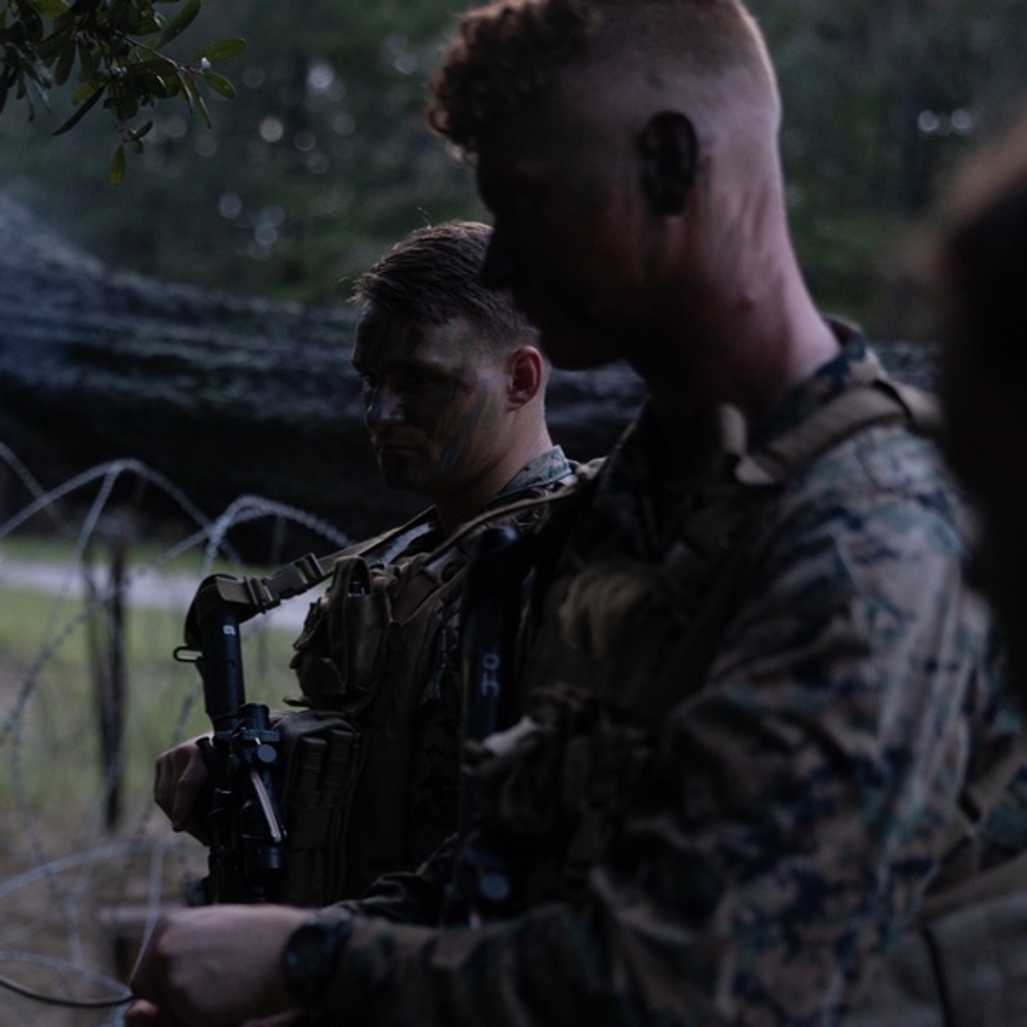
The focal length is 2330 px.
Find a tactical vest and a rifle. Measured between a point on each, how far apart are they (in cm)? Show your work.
Tactical vest: at (638, 641), depth ≈ 139.7 cm
Rifle: at (487, 716), depth ≈ 152.4 cm
Offset in the image plane ≈ 9.0 cm
Depth offset = 152.4 − 139.7 = 12.7 cm
Total distance = √(offset in the image plane² + depth offset²) = √(9.0² + 12.7²) = 15.6 cm
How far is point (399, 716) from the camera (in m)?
1.872
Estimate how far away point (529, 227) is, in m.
1.442
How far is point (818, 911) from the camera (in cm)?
127.4
